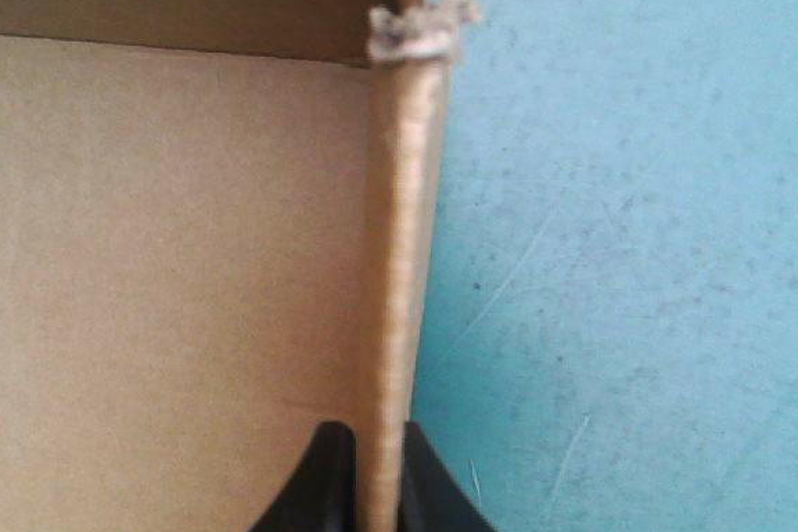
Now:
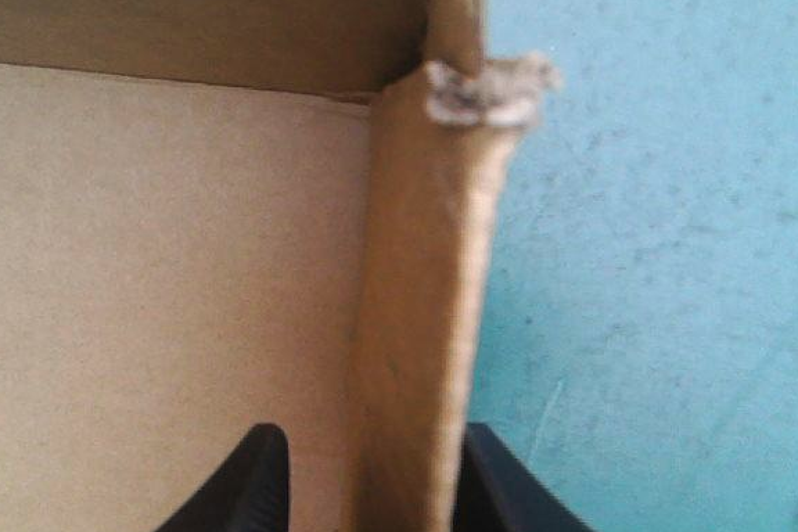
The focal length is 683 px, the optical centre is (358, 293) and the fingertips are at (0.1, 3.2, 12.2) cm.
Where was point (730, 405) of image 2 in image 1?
[742, 452]
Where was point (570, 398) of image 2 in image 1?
[594, 433]
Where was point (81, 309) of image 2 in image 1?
[116, 271]
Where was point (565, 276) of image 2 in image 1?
[596, 320]
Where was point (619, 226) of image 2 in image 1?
[646, 279]
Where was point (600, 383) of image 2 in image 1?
[623, 421]
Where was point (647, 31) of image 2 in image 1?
[677, 115]
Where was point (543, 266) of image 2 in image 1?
[577, 309]
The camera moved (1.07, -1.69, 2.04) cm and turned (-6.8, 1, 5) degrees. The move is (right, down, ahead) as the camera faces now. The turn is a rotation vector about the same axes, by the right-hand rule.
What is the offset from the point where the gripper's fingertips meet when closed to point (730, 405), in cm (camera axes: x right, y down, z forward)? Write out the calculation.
Same point in image 1: (742, 452)
Lens distortion: small
Corrected for the turn = (742, 452) rotated by (6.8, -1, -5) degrees = (729, 335)
Disparity in y = 335 − 405 = -70 px
Pixels from centre = 335 − 293 = 42 px
Depth = (focal length × move down − pixels from centre × move ahead) / disparity = (683 × (-1.69) − 42 × 2.04) / (-70) = (-1154.27 − 85.68) / (-70) = -1239.95 / (-70) = 17.7 cm
Right of the camera = (x − centre x) × depth / focal length = (730 − 358) × 17.7 / 683 = 9.6 cm
Down from the camera = (y − centre y) × depth / focal length = (405 − 293) × 17.7 / 683 = 2.9 cm
From the fingertips = (right, down, depth) − fingertips = (9.6, 2.9, 17.7) − (0.1, 3.2, 12.2) = (9.5, -0.3, 5.5) cm
Would the fingertips close on that exact spot? no
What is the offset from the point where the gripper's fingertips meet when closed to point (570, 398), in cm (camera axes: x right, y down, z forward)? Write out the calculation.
Same point in image 1: (594, 433)
Lens distortion: small
Corrected for the turn = (594, 433) rotated by (6.8, -1, -5) degrees = (585, 330)
Disparity in y = 330 − 398 = -68 px
Pixels from centre = 330 − 293 = 37 px
Depth = (focal length × move down − pixels from centre × move ahead) / disparity = (683 × (-1.69) − 37 × 2.04) / (-68) = (-1154.27 − 75.48) / (-68) = -1229.75 / (-68) = 18.1 cm
Right of the camera = (x − centre x) × depth / focal length = (570 − 358) × 18.1 / 683 = 5.6 cm
Down from the camera = (y − centre y) × depth / focal length = (398 − 293) × 18.1 / 683 = 2.8 cm
From the fingertips = (right, down, depth) − fingertips = (5.6, 2.8, 18.1) − (0.1, 3.2, 12.2) = (5.5, -0.4, 5.9) cm
Would the fingertips close on that exact spot? no
